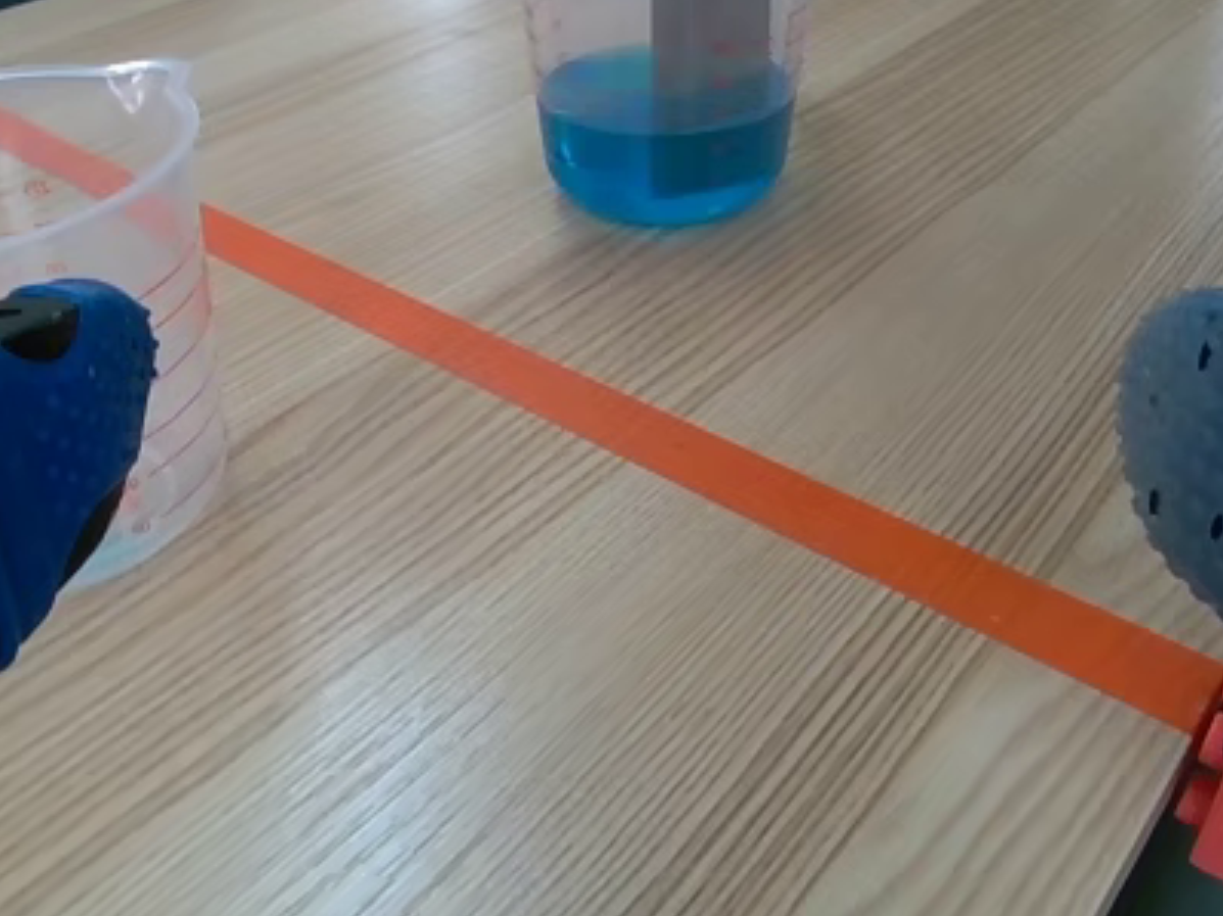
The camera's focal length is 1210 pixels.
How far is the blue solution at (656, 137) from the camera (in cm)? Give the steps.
Actual size ≈ 7.5 cm
Opposite edges: (539, 123), (786, 153)
Size in pixels = sqrt((786 - 539)^2 + (153 - 123)^2) = 249 px
Depth = focal length * actual size / size in pixels = 1210 * 7.5 / 249 = 36.4 cm
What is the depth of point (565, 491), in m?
0.271
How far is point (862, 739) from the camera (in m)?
0.210
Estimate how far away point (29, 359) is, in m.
0.092
